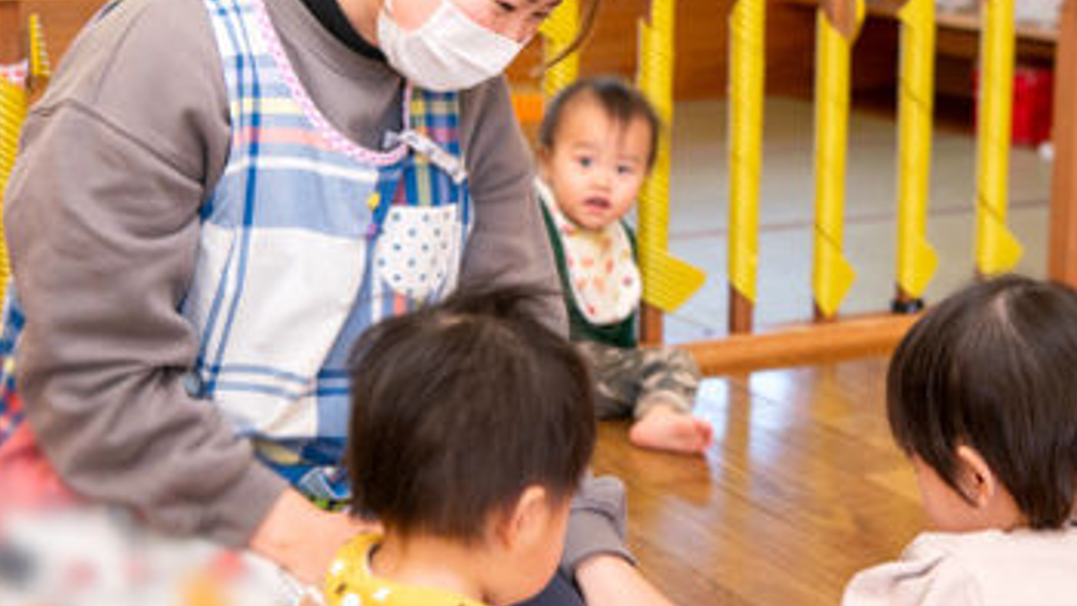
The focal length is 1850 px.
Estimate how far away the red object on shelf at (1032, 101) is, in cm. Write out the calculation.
Endpoints: (1034, 65), (1030, 147)
Real span ≈ 24.5 cm
Span in pixels = √((1034 − 1030)² + (147 − 65)²) = 82 px
Distance = focal length × real span ÷ span in pixels = 1850 × 24.5 ÷ 82 = 552.7 cm
